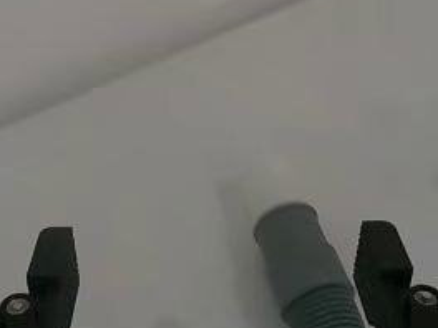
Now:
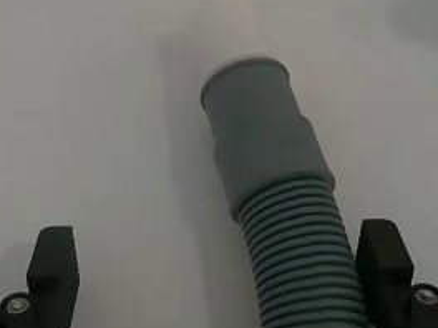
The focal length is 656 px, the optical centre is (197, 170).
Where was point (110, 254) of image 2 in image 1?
out of view
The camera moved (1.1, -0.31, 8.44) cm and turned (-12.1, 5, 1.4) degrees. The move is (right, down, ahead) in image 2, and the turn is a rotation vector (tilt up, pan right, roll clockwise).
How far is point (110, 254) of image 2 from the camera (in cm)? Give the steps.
Same point in image 1: out of view, so can't triangulate
Estimated depth ≈ 17.4 cm
